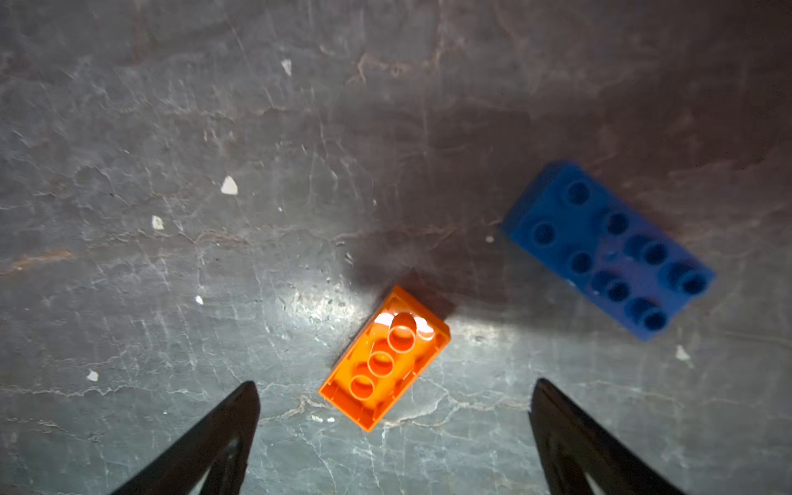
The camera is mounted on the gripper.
[request] Which way must you shift to be aligned with the blue brick seen at <636, 274>: left or right?
[reply] right
[request] Up or down relative to the camera picture to get the arm pointing at the blue brick seen at <636, 274>?
[reply] up
[request] The orange brick seen at <402, 337> within 2 inches of the fingers' ends?
[reply] Yes
